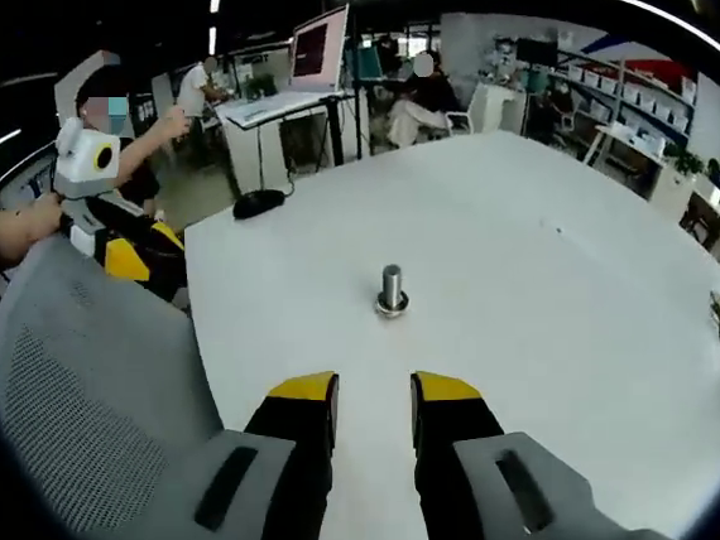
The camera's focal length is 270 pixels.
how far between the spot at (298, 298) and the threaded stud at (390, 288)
13.1 cm
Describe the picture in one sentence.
A gripper with yellow-tipped black fingers points at a small metal bolt standing on a white table, with people and desks in an office-like room behind.
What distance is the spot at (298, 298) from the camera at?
34.2 cm
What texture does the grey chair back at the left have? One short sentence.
It has a fine mesh of small holes.
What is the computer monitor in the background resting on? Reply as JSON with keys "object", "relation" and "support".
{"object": "computer monitor", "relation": "on", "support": "white desk"}
